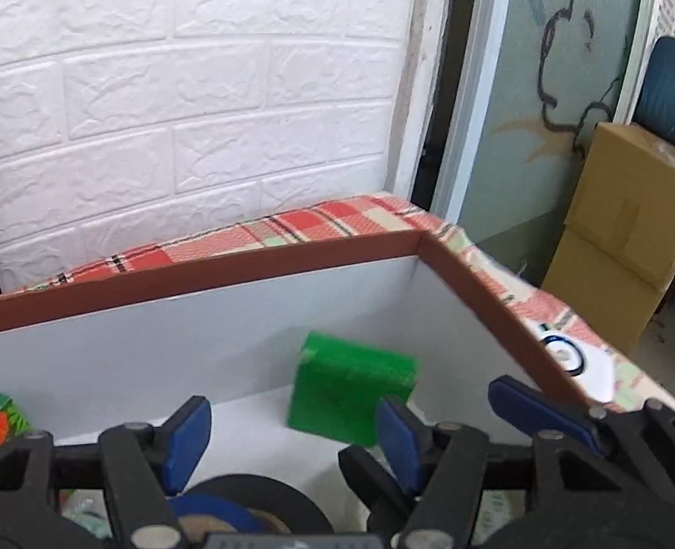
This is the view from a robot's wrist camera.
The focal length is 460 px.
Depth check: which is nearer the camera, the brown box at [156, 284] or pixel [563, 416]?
pixel [563, 416]
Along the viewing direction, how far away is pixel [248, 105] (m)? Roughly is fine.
0.43 m
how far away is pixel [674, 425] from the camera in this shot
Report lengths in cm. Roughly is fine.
13 cm
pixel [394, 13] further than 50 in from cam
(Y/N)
N
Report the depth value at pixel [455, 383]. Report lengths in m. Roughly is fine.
0.25 m
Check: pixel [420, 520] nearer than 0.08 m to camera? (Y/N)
Y
